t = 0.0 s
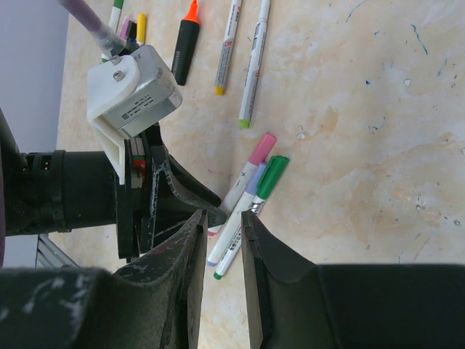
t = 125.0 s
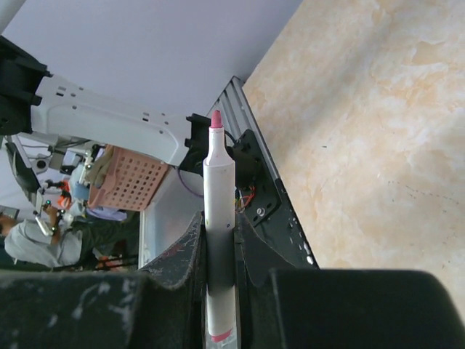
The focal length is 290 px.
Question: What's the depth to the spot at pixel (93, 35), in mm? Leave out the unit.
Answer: 586

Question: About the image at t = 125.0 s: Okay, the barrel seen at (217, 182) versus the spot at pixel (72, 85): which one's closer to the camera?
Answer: barrel seen at (217, 182)

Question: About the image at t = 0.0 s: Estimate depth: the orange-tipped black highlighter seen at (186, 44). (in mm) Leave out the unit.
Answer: 333

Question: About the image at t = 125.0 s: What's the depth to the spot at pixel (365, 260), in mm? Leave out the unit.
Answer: 304

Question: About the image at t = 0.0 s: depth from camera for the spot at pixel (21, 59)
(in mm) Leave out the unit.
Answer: 660

